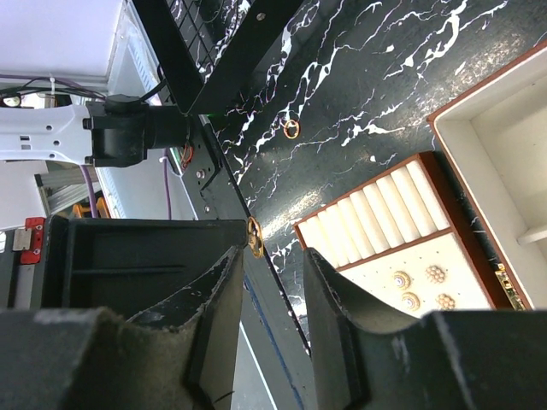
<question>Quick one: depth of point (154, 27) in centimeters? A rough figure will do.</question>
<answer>44 cm</answer>
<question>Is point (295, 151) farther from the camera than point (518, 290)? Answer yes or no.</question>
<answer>yes</answer>
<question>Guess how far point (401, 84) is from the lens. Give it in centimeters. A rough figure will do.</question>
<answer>27 cm</answer>
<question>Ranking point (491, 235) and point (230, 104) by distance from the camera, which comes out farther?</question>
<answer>point (230, 104)</answer>
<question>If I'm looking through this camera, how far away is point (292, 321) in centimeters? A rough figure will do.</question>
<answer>42 cm</answer>
